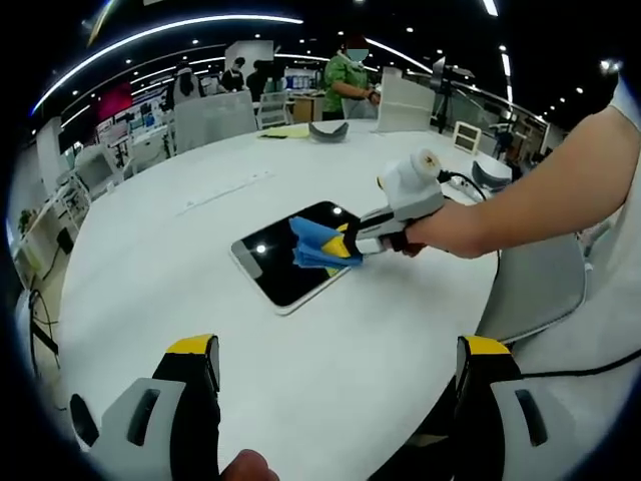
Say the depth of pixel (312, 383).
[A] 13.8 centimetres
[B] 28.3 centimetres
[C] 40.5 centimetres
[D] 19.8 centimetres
D
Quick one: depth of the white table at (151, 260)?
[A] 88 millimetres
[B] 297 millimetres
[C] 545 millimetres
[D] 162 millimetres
B
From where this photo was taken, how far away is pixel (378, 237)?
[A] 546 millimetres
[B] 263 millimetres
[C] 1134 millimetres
B
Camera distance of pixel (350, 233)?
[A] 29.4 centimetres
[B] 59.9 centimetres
A
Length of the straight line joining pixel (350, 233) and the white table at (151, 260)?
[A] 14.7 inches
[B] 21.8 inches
A
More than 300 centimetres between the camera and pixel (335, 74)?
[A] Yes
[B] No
B
